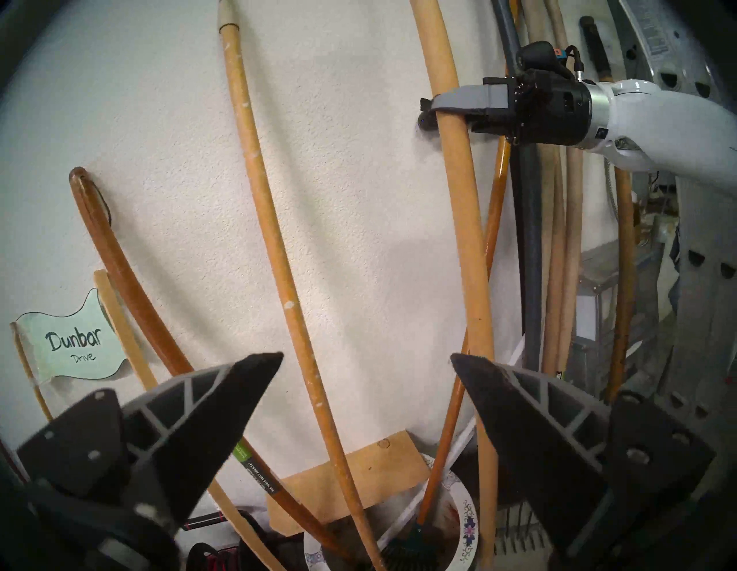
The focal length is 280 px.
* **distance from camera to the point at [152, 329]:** 0.357 meters
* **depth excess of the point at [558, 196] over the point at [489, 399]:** 0.384 meters
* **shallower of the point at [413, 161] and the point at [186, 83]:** The point at [186, 83]
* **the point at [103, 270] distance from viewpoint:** 0.357 meters
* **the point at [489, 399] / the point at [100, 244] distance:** 0.472 meters
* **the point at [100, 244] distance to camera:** 0.320 meters
